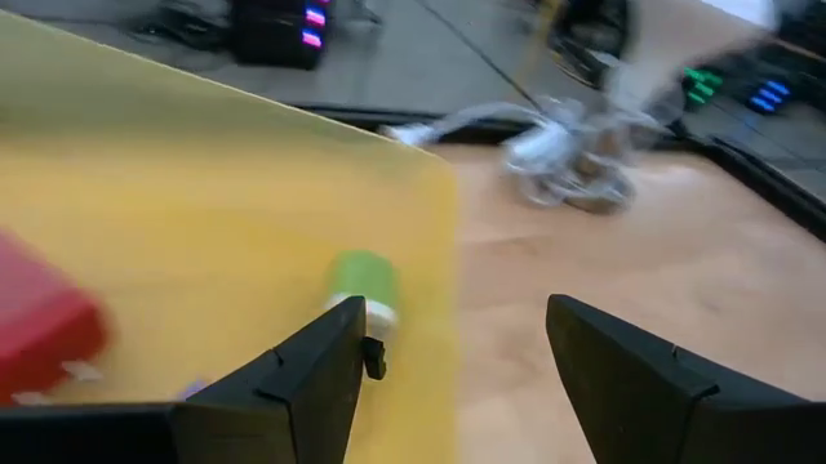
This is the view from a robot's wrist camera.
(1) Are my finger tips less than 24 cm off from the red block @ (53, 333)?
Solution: Yes
